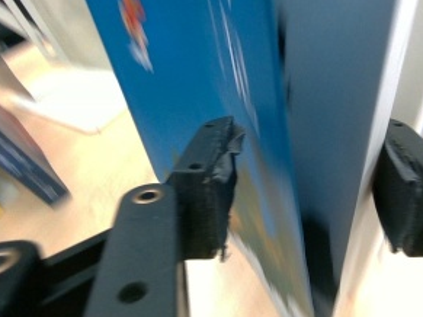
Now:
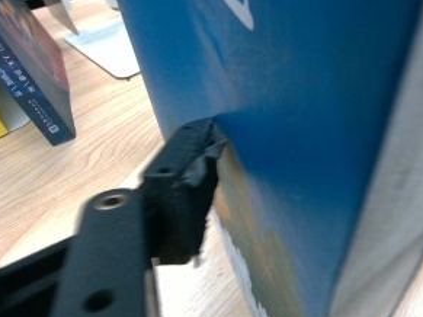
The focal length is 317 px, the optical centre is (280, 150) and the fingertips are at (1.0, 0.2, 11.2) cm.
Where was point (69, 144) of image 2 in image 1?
[66, 202]
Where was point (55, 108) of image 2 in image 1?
[44, 170]
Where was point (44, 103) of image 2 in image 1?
[35, 169]
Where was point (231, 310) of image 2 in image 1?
[249, 306]
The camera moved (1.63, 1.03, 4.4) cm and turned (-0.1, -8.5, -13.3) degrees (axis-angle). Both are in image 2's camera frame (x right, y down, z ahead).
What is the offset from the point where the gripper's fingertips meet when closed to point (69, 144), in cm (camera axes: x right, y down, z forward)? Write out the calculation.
Same point in image 1: (66, 202)
Lens distortion: small
Corrected for the turn = (66, 202) rotated by (0.1, 8.5, 13.3) degrees = (123, 156)
Parallax in x = 123 - 69 = 54 px
Pixels from centre = 123 - 280 = -157 px
Depth = (focal length * move right - pixels from centre * move ahead) / parallax = (317 * 1.63 - (-157) * 4.4) / 54 = (516.71 - (-690.8)) / 54 = 1207.51 / 54 = 22.4 cm
Right of the camera ≈ -15.1 cm
Down from the camera ≈ -0.4 cm
Offset = (right, down, depth) - fingertips = (-15.1, -0.4, 22.4) - (1.0, 0.2, 11.2) = (-16.1, -0.6, 11.2) cm
Between the fingers? no
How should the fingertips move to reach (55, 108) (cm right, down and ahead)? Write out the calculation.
Same point in image 1: (44, 170)
Lens distortion: small
Corrected for the turn = (44, 170) rotated by (0.1, 8.5, 13.3) degrees = (112, 123)
Parallax in x = 112 - 55 = 57 px
Pixels from centre = 112 - 280 = -168 px
Depth = (focal length * move right - pixels from centre * move ahead) / parallax = (317 * 1.63 - (-168) * 4.4) / 57 = (516.71 - (-739.2)) / 57 = 1255.91 / 57 = 22.0 cm
Right of the camera ≈ -15.8 cm
Down from the camera ≈ -3.0 cm
Offset = (right, down, depth) - fingertips = (-15.8, -3.0, 22.0) - (1.0, 0.2, 11.2) = (-16.8, -3.2, 10.8) cm
Between the fingers? no
